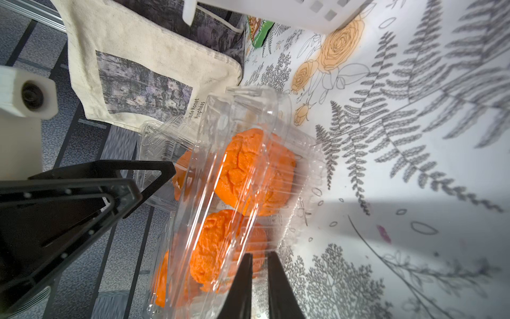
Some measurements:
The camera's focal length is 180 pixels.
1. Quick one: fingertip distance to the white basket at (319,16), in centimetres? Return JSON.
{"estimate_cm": 15.4}
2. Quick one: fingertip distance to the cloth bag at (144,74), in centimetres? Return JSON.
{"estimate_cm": 41.1}
